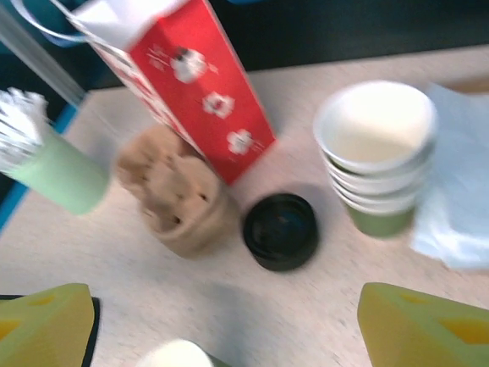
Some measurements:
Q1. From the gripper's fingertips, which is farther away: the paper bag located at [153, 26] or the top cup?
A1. the paper bag

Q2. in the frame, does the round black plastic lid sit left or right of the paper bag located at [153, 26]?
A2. right

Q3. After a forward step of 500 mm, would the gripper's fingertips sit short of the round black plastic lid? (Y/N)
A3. N

